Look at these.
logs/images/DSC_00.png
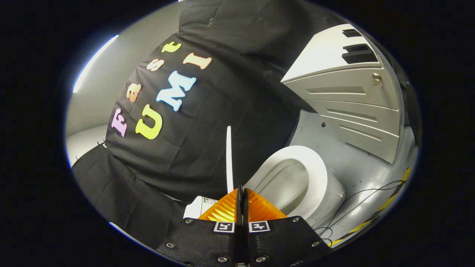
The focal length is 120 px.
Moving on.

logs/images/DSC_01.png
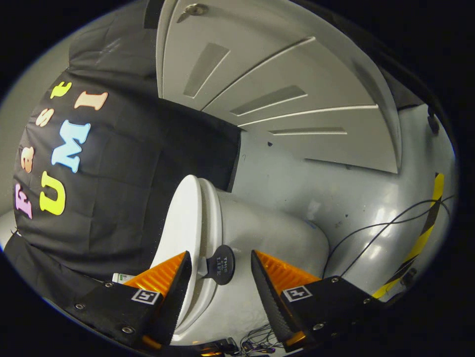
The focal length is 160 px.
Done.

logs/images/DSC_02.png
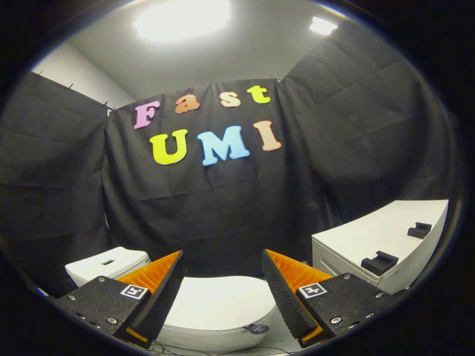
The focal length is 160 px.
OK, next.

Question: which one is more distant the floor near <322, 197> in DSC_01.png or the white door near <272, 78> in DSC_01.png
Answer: The floor

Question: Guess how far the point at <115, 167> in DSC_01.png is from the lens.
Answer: 81.8 cm

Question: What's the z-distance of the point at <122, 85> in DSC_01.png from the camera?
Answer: 77.0 cm

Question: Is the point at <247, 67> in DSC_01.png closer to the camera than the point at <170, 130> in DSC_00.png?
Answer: Yes

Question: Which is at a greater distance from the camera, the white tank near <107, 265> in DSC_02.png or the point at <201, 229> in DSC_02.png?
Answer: The point at <201, 229> in DSC_02.png

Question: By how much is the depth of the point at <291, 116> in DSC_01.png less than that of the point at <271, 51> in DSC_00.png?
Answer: 42.0 cm

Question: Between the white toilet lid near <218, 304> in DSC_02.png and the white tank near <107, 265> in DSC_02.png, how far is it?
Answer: 40.9 cm

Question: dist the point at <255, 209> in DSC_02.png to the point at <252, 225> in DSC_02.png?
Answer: 14.7 cm

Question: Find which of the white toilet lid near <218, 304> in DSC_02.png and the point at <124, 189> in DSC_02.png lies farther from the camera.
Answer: The point at <124, 189> in DSC_02.png

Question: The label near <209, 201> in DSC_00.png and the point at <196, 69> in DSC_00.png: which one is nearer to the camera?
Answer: The label near <209, 201> in DSC_00.png

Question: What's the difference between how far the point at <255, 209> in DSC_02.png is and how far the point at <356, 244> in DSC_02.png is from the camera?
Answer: 85.1 cm

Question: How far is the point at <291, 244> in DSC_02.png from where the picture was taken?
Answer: 118.5 cm

